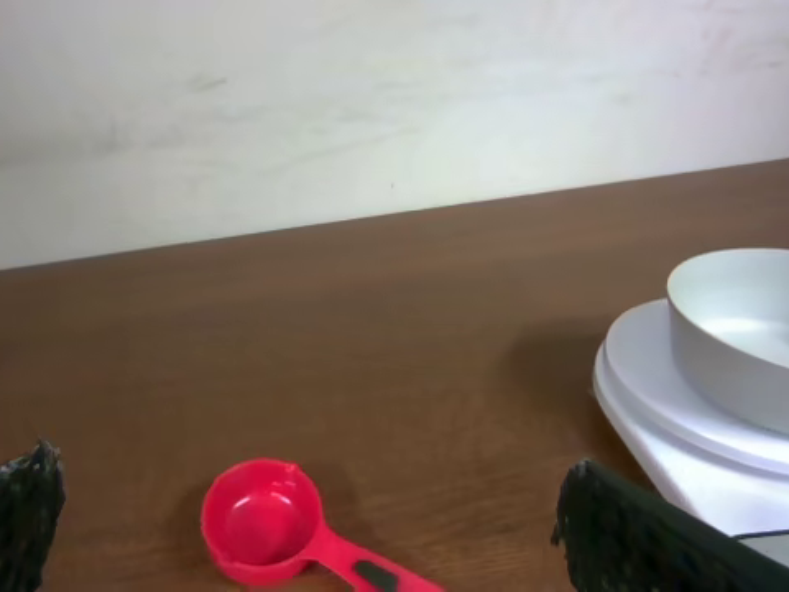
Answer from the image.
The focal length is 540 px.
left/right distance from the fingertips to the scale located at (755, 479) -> Right 8.1 in.
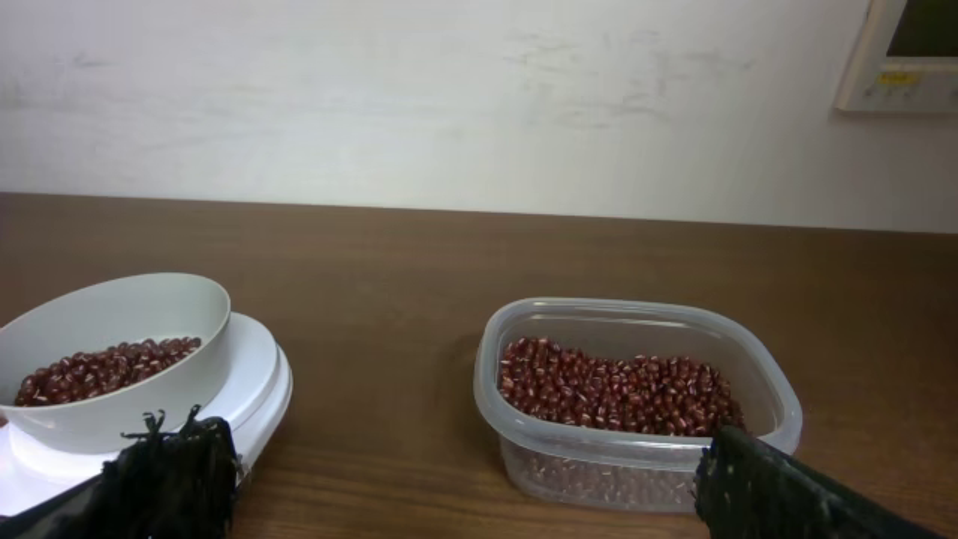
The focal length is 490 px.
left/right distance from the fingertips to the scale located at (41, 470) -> Left 8.7 in.
